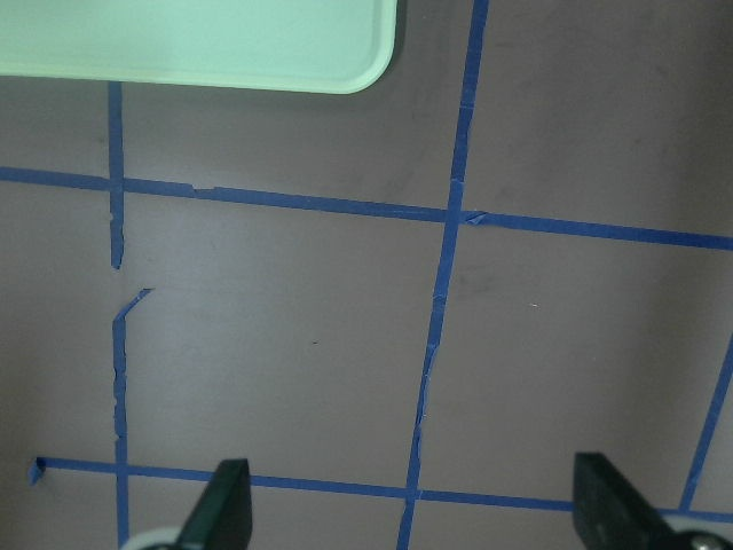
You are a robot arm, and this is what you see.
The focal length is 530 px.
Input: Is the point at 309,32 more than 80 cm from where the picture was taken? (yes/no)
Output: No.
Input: Please compare the point at 30,489 and the point at 562,60 and say which is nearer to the camera. Answer in a sentence.
Output: The point at 562,60 is closest.
Input: What is the depth value of the point at 518,245? Tell me briefly.
Output: Looks like 39.1 cm.
Input: what is distance of the point at 318,301 to the camera
Answer in a sentence.
Output: The depth is 40.2 cm.
Input: Give me the range from the camera to the point at 141,455. Answer in a sentence.
Output: It's 43.7 cm away.
Input: From where this photo was taken, how far away is the point at 20,501? Tell me briefly.
Output: 44.9 cm or so.
